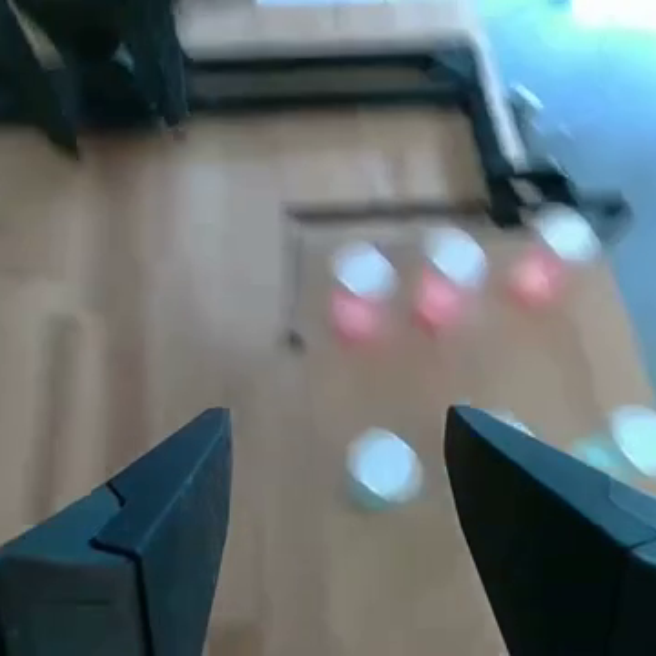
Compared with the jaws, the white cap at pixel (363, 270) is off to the right.
